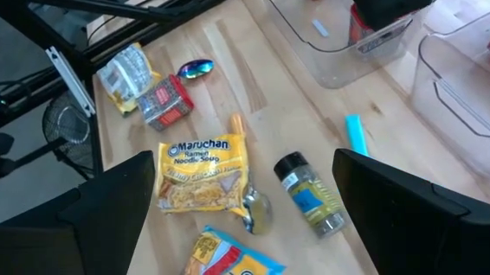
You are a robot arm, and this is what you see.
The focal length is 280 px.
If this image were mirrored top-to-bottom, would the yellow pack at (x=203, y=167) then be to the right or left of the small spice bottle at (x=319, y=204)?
left
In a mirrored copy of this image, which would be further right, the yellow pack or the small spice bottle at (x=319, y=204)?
the yellow pack
